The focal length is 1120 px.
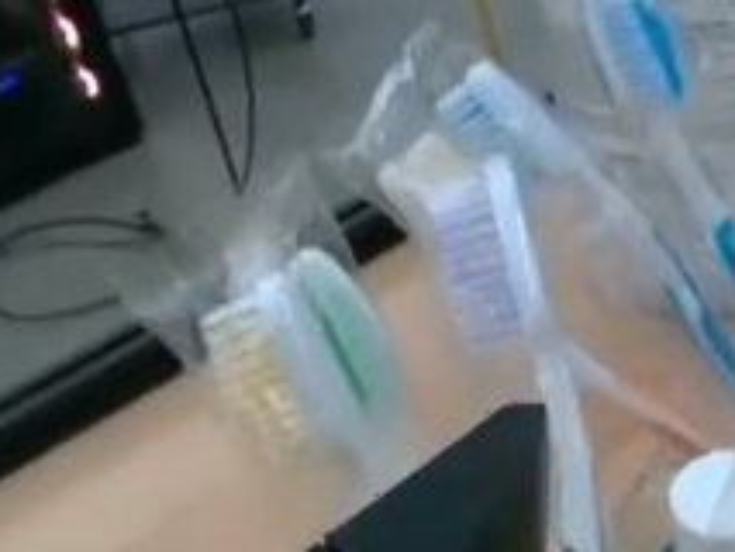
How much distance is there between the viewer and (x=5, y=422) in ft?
1.382

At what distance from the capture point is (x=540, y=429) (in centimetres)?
10.0

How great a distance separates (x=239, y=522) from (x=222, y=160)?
212.3 cm

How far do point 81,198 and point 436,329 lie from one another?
6.948 ft

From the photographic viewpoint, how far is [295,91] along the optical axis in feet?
8.681

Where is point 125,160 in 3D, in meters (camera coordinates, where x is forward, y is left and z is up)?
(2.560, 0.501, 0.251)

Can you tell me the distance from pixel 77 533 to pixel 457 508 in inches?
13.11

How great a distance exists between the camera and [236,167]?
240.9 cm

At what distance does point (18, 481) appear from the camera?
42.2cm

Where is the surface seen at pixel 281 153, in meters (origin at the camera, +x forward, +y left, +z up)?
(2.412, 0.167, 0.256)

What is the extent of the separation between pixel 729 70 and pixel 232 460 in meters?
0.213

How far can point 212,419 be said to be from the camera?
1.388 ft

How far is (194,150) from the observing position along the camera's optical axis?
2.520 meters

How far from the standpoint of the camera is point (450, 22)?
109.39 inches

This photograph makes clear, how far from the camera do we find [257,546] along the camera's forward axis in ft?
1.204

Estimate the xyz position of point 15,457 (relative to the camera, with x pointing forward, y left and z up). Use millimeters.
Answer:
(426, 119, -63)
